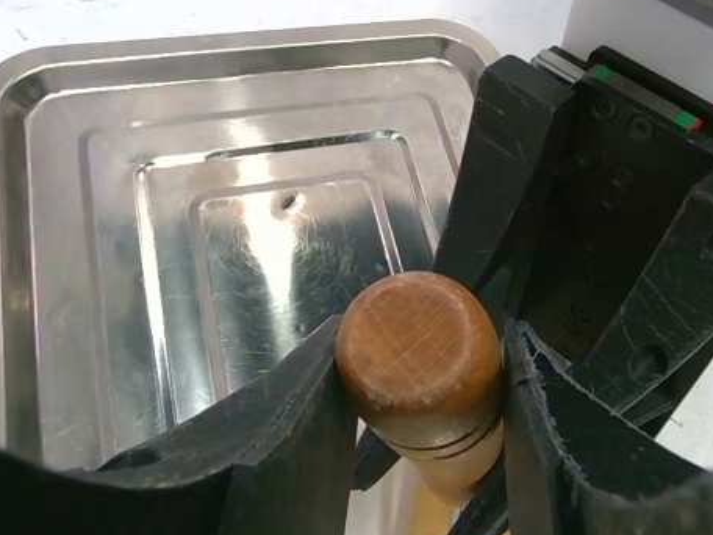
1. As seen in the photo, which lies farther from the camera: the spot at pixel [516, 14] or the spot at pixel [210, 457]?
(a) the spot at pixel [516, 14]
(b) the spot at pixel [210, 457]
(a)
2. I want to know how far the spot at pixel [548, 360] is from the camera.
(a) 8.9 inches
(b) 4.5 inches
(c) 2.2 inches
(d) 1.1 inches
(b)
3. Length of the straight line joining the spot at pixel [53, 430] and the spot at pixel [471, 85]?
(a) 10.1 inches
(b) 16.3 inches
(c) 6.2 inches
(a)
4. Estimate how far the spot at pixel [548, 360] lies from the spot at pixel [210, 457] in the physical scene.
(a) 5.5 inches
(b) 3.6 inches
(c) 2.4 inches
(c)
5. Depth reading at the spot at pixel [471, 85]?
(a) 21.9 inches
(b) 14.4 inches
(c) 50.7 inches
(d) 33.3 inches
(b)
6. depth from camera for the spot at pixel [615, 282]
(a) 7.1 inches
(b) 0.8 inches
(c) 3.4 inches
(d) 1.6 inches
(a)
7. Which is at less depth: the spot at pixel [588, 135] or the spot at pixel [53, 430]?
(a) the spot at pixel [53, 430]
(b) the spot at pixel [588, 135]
(b)
